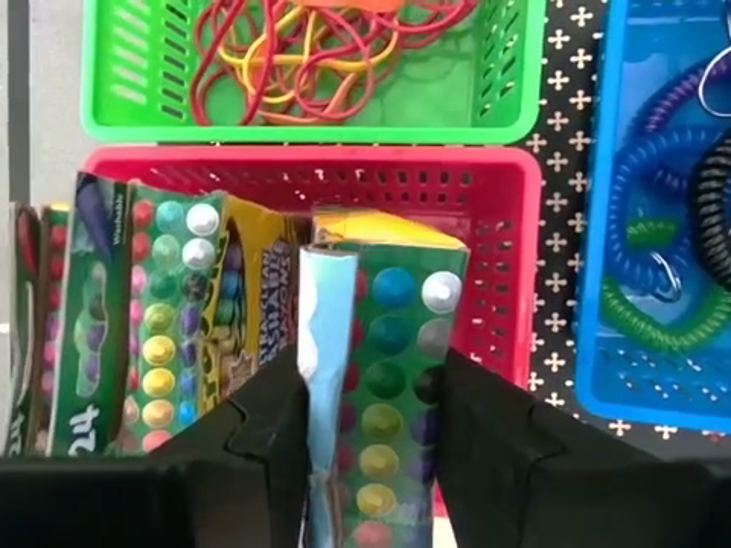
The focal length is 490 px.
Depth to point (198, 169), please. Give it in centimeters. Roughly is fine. 17 centimeters
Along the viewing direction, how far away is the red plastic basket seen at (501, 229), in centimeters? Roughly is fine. 17 centimeters
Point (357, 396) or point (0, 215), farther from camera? Point (0, 215)
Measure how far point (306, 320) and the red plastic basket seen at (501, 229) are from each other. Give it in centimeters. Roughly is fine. 11 centimeters
